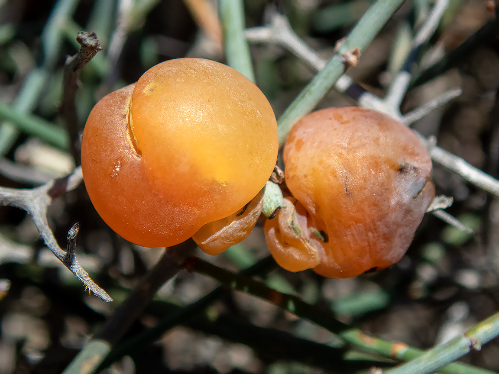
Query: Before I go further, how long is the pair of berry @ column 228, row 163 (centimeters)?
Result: 1.4
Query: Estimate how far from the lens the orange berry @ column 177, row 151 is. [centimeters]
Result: 1.7
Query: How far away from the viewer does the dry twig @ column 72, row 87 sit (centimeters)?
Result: 2.4
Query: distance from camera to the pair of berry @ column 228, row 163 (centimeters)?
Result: 1.7
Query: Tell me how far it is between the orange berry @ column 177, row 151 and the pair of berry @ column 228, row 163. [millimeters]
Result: 2
